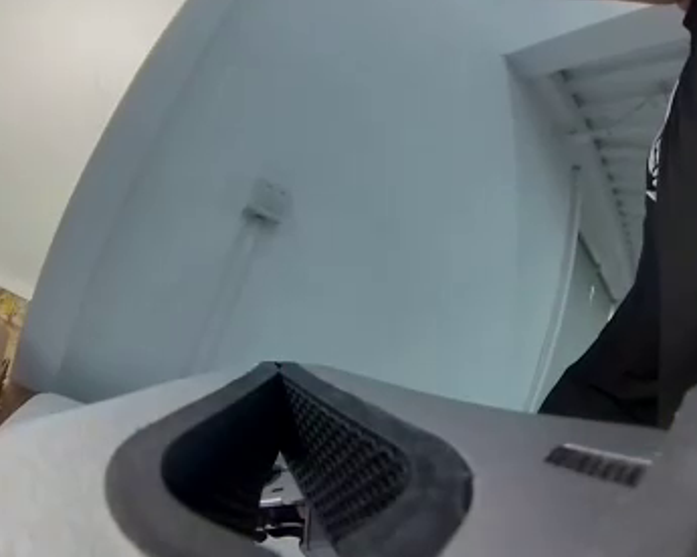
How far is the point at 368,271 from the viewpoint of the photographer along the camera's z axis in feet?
2.56

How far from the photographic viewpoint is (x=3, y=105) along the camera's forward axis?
0.40 m

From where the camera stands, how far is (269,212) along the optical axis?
605 mm

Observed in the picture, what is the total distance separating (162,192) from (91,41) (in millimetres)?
636

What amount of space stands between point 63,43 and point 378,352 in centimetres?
127.0

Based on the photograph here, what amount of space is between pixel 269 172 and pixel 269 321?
0.32 m

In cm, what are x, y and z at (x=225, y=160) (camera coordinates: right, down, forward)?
(-23.7, -22.9, 52.9)

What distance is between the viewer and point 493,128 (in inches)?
40.67

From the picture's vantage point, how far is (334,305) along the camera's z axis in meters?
0.74

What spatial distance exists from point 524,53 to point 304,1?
1.01m

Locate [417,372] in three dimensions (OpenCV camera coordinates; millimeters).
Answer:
(211, 286, 953)

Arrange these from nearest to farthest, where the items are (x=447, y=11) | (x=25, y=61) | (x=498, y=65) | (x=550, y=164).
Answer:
(x=25, y=61) < (x=447, y=11) < (x=498, y=65) < (x=550, y=164)

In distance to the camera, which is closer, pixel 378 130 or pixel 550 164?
pixel 378 130

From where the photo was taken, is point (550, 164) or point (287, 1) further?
point (550, 164)

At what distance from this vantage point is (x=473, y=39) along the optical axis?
933 mm

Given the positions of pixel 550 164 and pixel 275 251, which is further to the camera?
pixel 550 164

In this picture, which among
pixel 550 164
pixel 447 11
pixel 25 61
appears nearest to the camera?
pixel 25 61

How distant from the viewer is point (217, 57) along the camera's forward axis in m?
0.47

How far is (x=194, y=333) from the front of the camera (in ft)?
1.83

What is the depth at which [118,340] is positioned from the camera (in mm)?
466

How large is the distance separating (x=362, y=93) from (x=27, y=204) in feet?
3.16

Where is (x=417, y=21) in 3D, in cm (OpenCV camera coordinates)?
(26.2, -78.6, 76.4)

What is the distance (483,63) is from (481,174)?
449 mm
